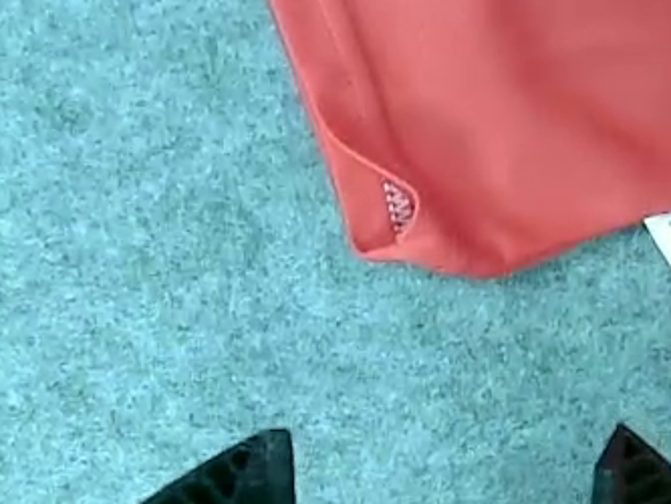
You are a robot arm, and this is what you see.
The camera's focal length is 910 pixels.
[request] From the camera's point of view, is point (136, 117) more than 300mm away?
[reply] no
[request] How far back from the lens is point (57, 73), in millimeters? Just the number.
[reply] 212
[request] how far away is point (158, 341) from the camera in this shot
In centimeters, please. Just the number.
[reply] 22.6
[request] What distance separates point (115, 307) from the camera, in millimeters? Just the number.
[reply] 224
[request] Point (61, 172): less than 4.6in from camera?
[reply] no
